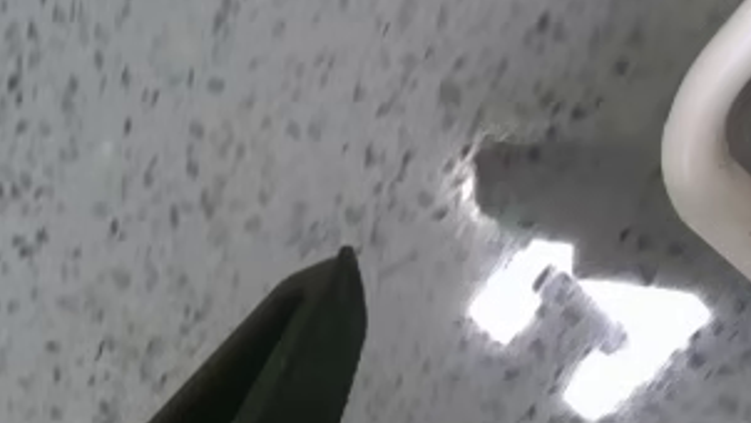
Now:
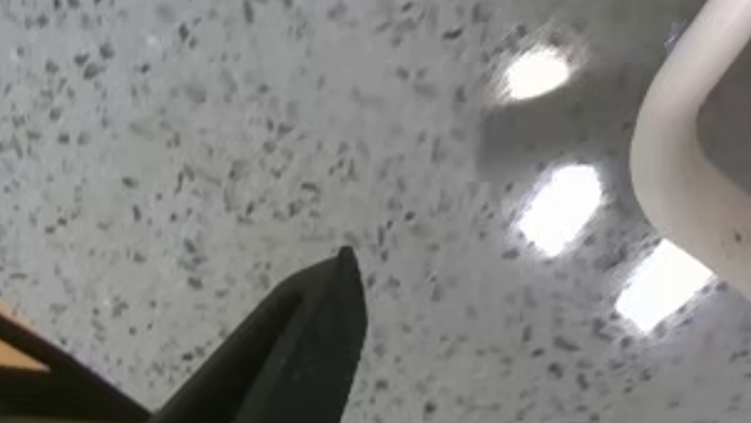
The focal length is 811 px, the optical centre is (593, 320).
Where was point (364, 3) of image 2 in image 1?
[274, 223]
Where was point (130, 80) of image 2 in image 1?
[60, 263]
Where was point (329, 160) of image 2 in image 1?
hidden
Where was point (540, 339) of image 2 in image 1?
out of view
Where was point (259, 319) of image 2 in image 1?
on the gripper
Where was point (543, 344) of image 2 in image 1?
out of view
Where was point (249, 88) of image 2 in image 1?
[168, 280]
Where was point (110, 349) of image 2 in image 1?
out of view
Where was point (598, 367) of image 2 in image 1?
out of view
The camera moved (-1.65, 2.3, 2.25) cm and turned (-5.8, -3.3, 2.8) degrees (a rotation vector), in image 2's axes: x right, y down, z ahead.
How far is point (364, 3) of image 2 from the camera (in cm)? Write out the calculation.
In image 1: (274, 223)
Lens distortion: small
With the camera's turn undone = (274, 223) rotated by (5.8, 3.3, -2.8) degrees = (316, 156)
Disparity in y = 156 − 3 = 153 px
Pixels from centre = 156 − 320 = -164 px
Depth = (focal length × move down − pixels from centre × move ahead) ÷ disparity = (811 × 2.3 − (-164) × 2.25) ÷ 153 = (1865.3 − (-369)) ÷ 153 = 2234.3 ÷ 153 = 14.6 cm
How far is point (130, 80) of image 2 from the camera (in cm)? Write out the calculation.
In image 1: (60, 263)
Lens distortion: small
With the camera's turn undone = (60, 263) rotated by (5.8, 3.3, -2.8) degrees = (115, 208)
Disparity in y = 208 − 80 = 128 px
Pixels from centre = 208 − 320 = -112 px
Depth = (focal length × move down − pixels from centre × move ahead) ÷ disparity = (811 × 2.3 − (-112) × 2.25) ÷ 128 = (1865.3 − (-252)) ÷ 128 = 2117.3 ÷ 128 = 16.5 cm
